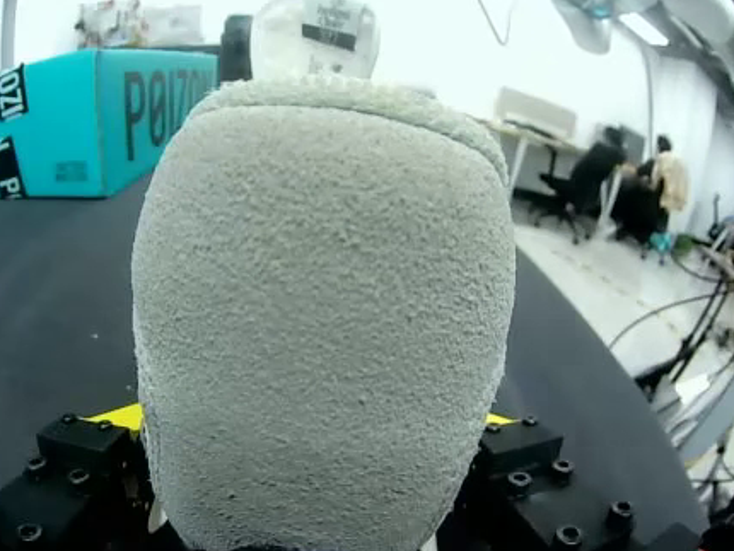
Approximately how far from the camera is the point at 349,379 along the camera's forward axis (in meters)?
0.056

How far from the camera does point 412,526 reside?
6.3 centimetres

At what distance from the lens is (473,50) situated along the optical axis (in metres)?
2.724

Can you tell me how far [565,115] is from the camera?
319.8 centimetres

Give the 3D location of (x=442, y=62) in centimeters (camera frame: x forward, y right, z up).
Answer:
(275.3, 74.7, 186.0)

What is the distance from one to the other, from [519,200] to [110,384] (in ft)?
12.348

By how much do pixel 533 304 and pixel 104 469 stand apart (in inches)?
10.53

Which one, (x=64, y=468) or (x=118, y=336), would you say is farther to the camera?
(x=118, y=336)

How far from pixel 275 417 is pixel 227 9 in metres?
3.271

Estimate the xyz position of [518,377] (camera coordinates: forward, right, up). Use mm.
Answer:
(180, 84, -55)

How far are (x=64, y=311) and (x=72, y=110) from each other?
0.229m

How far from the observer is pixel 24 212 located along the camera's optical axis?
9.46 inches

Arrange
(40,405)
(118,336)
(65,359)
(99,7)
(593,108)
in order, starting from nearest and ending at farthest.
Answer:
(40,405) < (65,359) < (118,336) < (99,7) < (593,108)

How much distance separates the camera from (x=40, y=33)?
1618 mm

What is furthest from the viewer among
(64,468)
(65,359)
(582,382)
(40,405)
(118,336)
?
(582,382)

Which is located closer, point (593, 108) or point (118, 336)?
point (118, 336)

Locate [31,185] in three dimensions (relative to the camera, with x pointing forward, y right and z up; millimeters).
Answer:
(260, -366, 101)

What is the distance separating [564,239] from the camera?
9.255ft

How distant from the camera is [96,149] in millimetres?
260

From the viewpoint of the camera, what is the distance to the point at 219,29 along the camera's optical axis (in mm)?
2261

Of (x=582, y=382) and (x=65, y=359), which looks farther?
(x=582, y=382)

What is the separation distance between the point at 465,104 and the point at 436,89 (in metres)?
0.324

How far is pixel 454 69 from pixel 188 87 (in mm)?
3025
